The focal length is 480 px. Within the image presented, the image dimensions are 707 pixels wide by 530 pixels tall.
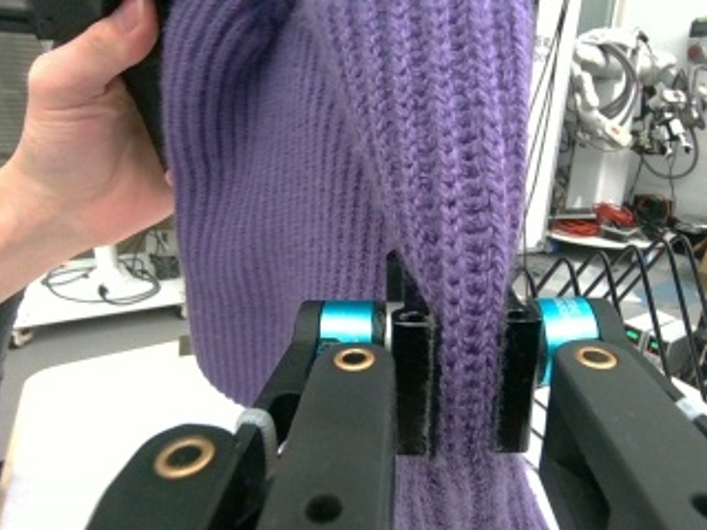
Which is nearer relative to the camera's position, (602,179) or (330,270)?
(330,270)

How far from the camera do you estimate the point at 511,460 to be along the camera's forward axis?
0.097 metres

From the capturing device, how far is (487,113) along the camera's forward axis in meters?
0.078

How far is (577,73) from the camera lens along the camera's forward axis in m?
2.381

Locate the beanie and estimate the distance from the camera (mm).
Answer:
(370,142), 87 mm

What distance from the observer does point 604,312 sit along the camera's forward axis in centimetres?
8.7

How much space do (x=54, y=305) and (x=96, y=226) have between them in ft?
6.268

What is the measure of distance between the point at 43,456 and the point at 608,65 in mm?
2911

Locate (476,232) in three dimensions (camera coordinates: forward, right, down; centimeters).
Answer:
(8.1, 2.1, -0.6)

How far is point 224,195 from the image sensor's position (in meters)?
0.195

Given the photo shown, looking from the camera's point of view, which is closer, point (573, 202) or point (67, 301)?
point (67, 301)

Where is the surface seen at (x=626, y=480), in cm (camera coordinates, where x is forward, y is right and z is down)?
(4.9, 3.0, 2.3)

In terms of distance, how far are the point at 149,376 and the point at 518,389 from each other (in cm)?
58.6

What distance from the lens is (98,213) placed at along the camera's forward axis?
0.884 feet

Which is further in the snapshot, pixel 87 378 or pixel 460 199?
pixel 87 378

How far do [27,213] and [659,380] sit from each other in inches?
11.36

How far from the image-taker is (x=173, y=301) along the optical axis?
200.0 centimetres

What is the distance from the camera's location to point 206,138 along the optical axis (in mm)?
188
